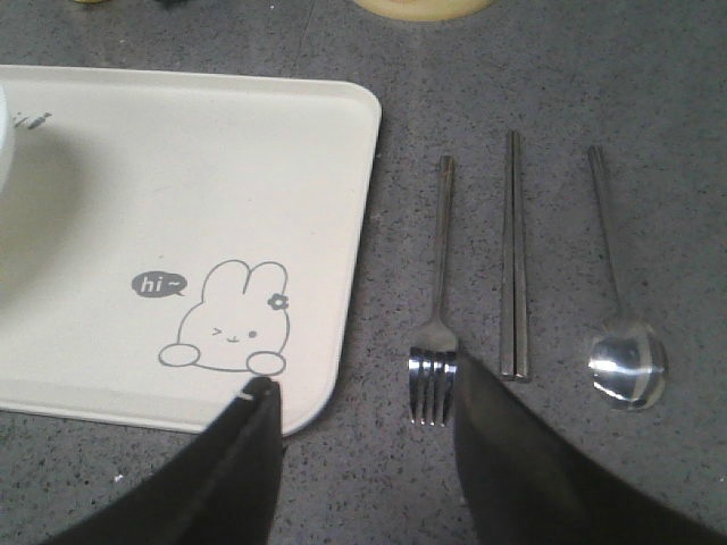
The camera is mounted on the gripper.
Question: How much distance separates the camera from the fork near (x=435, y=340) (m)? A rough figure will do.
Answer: About 0.29 m.

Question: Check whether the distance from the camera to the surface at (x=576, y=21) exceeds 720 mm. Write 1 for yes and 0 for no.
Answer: 0

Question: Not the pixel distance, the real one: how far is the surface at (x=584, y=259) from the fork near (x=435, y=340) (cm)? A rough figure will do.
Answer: Close to 10 cm.

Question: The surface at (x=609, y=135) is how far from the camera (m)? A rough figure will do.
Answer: Somewhere near 0.38 m.

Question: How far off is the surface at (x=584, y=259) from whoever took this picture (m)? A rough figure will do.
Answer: Maybe 0.32 m.

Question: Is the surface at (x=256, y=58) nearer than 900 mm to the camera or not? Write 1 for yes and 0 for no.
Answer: 1

